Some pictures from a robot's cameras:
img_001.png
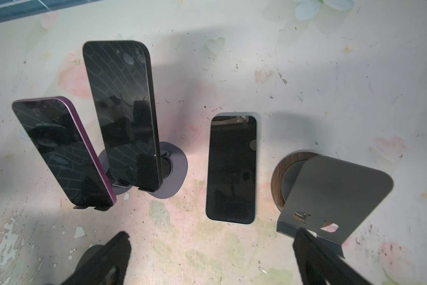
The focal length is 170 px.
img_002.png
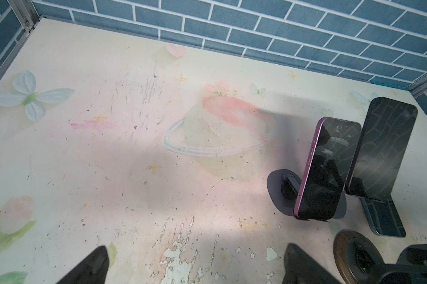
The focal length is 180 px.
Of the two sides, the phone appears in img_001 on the left.
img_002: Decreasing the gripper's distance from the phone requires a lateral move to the right.
